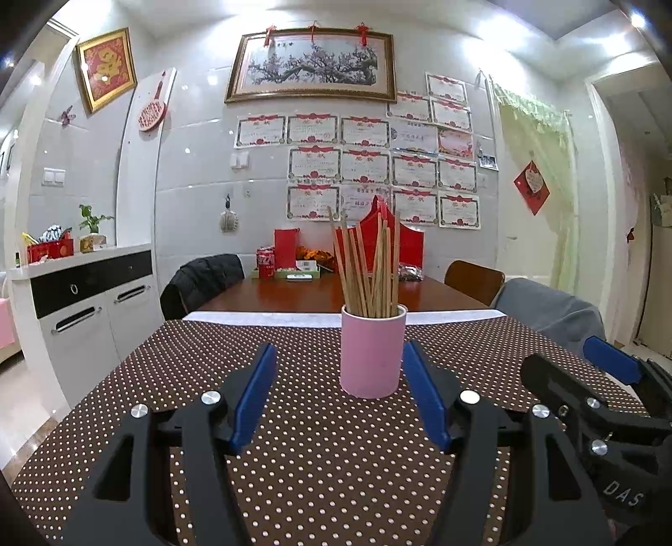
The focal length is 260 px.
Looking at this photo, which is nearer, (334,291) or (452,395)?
(452,395)

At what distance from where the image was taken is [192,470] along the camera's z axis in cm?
4.3

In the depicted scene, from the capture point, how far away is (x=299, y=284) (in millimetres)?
913

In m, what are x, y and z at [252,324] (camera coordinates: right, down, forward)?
(-0.182, 0.091, 0.525)

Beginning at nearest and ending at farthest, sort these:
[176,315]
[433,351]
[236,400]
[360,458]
[236,400] < [360,458] < [433,351] < [176,315]

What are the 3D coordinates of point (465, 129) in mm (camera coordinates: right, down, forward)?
(767, -906, 1219)

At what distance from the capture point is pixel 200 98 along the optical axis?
1.083 m

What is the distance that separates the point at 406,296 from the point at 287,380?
541 millimetres

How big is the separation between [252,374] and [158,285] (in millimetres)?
1592

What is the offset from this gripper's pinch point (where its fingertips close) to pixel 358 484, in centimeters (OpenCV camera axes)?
(1.7, 13.8, 3.9)

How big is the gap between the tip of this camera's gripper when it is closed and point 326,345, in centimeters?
32.5

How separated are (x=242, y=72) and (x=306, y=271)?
1.241m

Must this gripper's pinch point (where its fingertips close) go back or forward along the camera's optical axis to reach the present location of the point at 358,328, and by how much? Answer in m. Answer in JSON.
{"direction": "forward", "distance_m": 0.155}

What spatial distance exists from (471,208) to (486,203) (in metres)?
0.130

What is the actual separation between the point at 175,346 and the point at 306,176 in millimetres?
1077

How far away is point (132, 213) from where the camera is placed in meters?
1.164

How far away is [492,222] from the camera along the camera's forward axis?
4.409 ft

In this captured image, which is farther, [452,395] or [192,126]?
[192,126]

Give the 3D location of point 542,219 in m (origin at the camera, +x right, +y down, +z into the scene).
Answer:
(1.554, -0.471, 1.478)

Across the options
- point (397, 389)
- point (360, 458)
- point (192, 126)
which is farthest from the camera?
point (192, 126)

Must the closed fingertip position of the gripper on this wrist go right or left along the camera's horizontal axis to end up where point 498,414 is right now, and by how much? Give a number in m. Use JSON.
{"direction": "right", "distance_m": 0.051}

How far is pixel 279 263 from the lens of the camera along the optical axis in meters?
1.163

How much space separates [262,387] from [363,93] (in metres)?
1.499

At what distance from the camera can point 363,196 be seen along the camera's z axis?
50.12 inches

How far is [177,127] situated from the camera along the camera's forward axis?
1.109 meters

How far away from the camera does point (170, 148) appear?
3.722 ft
